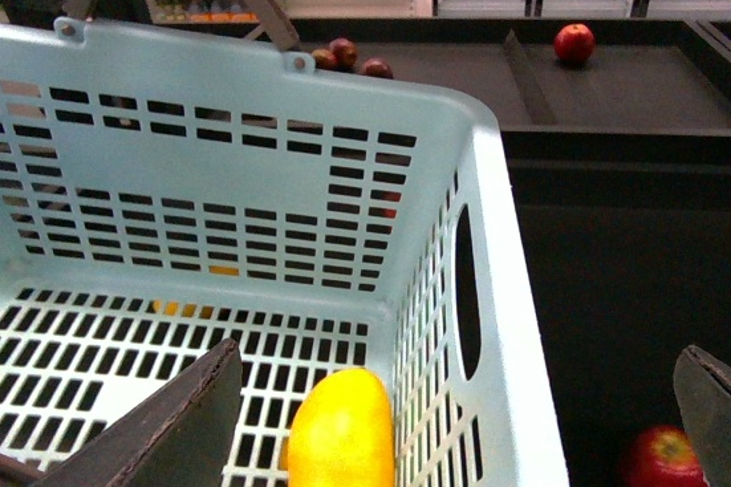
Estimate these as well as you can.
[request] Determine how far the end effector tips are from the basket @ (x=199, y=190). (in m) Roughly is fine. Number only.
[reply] 0.32
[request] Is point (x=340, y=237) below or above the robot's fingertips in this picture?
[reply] above
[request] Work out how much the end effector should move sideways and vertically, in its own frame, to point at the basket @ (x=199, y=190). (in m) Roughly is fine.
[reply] 0.16 to the left, 0.08 down
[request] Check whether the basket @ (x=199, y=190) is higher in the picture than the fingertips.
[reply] yes
